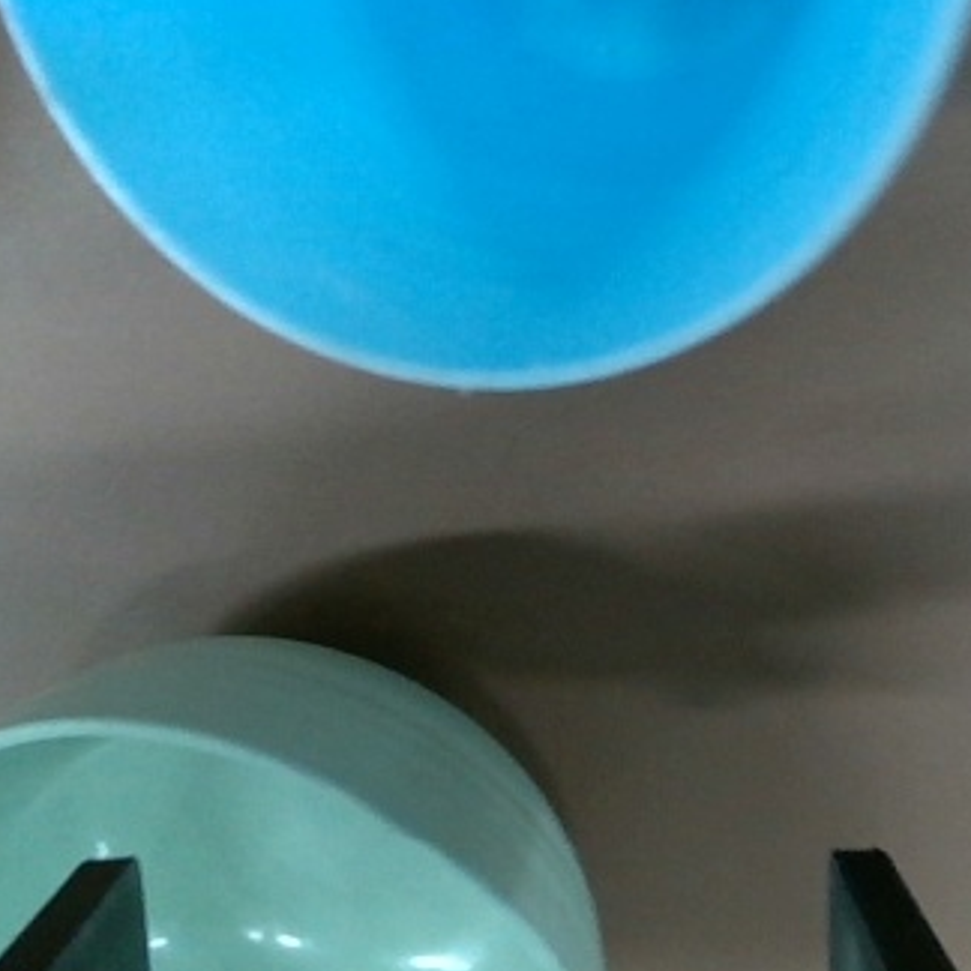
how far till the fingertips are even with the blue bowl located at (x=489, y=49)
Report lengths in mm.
9
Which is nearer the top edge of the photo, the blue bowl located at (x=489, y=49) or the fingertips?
the blue bowl located at (x=489, y=49)
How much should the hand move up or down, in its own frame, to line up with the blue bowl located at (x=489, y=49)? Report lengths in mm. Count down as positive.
-114
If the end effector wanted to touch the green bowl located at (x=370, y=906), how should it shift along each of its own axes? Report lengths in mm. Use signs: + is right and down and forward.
[-32, 51, 84]
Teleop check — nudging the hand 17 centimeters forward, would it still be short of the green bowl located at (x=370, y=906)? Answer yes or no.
no
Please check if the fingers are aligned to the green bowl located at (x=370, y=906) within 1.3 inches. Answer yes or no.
no
